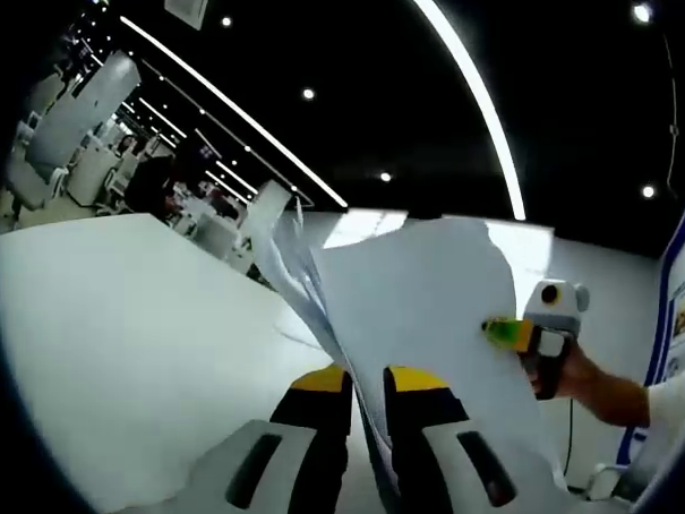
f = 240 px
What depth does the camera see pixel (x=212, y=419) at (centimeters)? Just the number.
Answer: 11.5
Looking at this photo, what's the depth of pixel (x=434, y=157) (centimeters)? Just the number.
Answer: 282.1
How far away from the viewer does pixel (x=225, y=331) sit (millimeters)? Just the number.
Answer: 291
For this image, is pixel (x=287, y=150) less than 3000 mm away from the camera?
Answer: no
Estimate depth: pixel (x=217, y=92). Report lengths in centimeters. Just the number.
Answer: 281.7
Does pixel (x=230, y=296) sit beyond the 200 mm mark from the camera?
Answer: yes
